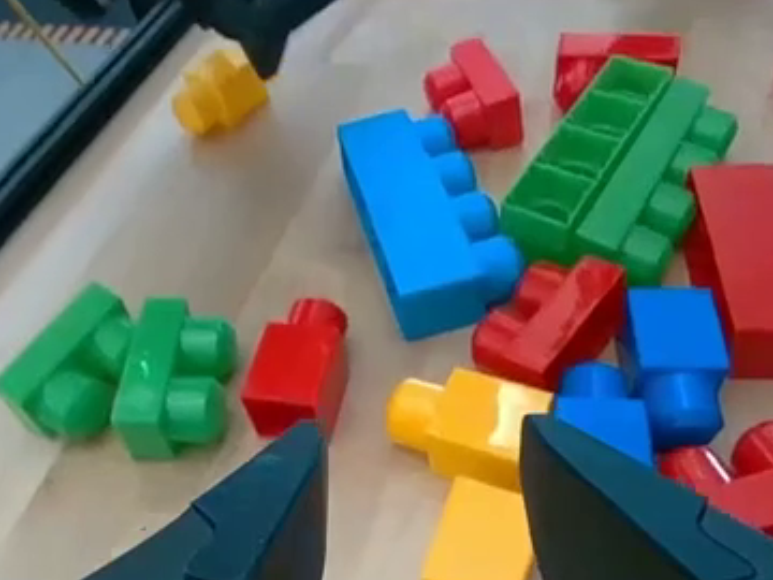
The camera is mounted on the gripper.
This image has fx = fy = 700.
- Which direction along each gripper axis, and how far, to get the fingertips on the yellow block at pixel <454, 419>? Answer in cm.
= 2.4 to the right, 5.6 down and 12.8 forward
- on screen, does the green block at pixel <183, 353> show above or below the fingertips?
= above
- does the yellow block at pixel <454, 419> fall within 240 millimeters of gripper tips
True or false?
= true
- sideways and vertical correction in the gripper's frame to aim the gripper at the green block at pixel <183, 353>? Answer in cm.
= 8.4 to the left and 5.0 down
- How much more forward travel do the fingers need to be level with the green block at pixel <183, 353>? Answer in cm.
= 17.7
